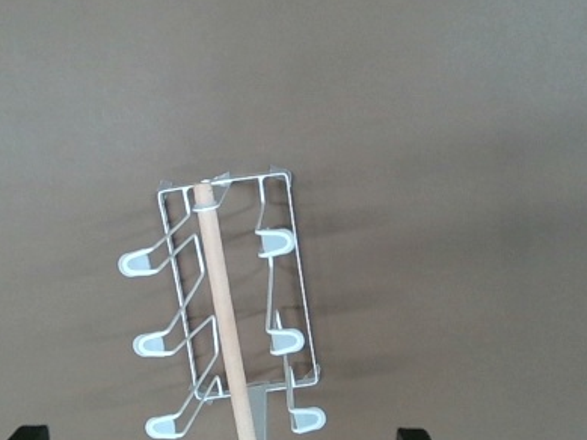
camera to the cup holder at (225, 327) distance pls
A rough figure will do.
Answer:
~43 cm
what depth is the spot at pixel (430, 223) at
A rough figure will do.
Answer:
~61 cm
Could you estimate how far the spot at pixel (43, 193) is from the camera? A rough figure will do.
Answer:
~59 cm
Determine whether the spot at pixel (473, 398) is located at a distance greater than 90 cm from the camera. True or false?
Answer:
false
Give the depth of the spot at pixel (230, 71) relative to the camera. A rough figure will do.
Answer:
~58 cm
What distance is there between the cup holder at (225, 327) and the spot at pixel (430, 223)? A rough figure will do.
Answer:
~27 cm
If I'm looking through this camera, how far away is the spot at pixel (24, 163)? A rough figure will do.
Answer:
~58 cm
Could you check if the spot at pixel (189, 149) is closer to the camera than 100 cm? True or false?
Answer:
true
